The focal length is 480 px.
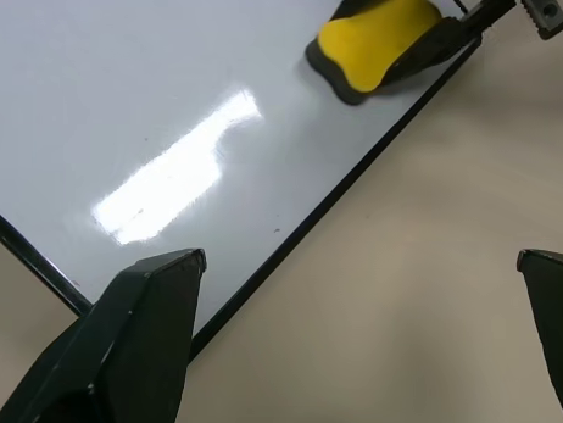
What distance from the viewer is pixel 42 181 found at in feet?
0.479

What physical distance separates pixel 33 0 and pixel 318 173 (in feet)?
0.369

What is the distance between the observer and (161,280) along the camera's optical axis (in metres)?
0.080

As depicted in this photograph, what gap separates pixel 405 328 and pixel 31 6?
16.3 centimetres

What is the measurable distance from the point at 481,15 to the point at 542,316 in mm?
159

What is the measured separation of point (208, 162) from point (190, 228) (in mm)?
26

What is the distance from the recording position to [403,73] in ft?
0.698

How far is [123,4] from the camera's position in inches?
6.88

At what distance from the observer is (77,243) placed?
0.145 meters

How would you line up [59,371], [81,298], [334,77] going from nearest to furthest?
1. [59,371]
2. [81,298]
3. [334,77]

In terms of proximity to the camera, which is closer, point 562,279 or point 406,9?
point 562,279

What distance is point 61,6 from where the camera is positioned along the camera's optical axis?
16.4cm

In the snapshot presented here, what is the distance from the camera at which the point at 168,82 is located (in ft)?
0.574

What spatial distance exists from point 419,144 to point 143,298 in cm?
18.4

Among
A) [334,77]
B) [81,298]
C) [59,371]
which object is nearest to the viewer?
[59,371]

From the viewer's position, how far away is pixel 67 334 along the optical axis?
6.7cm

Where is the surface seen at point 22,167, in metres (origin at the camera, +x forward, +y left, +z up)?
(0.145, 0.074, 0.013)

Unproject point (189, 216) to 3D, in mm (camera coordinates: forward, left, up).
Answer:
(164, 30, -2)

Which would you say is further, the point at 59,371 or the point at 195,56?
the point at 195,56

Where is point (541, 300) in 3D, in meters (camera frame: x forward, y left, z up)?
(0.090, -0.052, -0.018)

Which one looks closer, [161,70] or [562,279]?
[562,279]

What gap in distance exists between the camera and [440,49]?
20.7 cm

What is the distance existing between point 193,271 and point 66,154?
76mm
